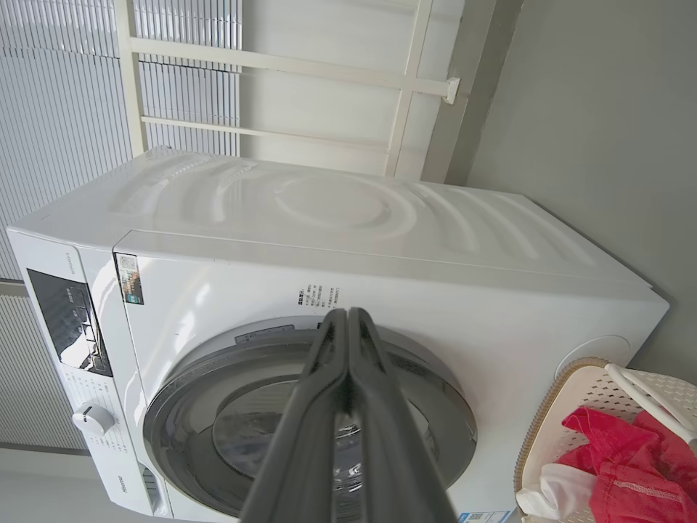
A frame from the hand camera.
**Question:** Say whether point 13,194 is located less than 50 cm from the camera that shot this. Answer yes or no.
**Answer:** No

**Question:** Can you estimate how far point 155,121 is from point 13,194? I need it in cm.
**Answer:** 63.0 cm

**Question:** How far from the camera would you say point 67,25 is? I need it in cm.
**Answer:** 95.9 cm

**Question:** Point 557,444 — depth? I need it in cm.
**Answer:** 49.7 cm

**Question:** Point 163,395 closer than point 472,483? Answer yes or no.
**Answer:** Yes

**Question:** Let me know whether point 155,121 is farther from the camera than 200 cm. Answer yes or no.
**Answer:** No

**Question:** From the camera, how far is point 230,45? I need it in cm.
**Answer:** 99.7 cm

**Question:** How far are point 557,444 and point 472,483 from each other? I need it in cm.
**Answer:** 19.1 cm

